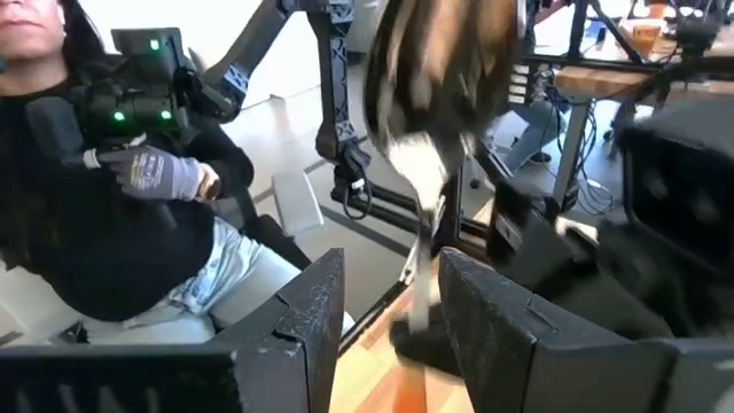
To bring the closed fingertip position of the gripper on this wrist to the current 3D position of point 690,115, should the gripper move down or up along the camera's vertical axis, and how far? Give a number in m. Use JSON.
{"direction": "up", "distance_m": 0.050}

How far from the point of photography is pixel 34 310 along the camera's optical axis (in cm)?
74.0

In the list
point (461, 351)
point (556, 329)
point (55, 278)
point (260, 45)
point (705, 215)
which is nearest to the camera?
point (556, 329)

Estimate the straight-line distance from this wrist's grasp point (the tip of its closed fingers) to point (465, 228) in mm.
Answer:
585

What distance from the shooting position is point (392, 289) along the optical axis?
1.953 feet

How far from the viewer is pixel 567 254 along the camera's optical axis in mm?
142

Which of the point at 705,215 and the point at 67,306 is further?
the point at 67,306

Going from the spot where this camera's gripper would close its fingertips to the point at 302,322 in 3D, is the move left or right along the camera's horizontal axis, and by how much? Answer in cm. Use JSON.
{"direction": "left", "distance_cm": 2.1}

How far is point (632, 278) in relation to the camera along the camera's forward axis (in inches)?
5.36

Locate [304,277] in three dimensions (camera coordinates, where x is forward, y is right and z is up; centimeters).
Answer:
(8.5, -1.4, -1.6)

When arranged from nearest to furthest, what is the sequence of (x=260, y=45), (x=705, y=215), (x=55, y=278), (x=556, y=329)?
(x=556, y=329), (x=705, y=215), (x=260, y=45), (x=55, y=278)

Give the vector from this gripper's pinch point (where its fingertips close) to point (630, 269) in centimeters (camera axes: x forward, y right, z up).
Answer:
(2.6, 8.7, -0.4)

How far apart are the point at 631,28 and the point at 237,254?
1.468 metres

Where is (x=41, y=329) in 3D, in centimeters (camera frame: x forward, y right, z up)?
(71.7, -63.1, -23.9)

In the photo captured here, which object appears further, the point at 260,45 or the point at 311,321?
the point at 260,45

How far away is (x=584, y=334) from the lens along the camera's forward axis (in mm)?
61

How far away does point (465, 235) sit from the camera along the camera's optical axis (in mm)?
663

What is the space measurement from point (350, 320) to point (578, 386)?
52.7 centimetres

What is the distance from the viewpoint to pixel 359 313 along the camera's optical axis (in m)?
0.568

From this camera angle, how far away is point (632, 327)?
0.367 ft

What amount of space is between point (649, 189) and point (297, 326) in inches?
5.44

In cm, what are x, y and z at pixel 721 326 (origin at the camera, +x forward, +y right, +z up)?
(11.5, 11.1, -3.7)

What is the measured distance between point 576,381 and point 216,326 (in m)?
0.861

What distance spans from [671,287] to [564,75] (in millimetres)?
1501

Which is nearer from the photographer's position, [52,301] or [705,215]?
[705,215]

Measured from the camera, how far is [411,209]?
748 mm

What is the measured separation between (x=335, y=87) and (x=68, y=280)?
594 millimetres
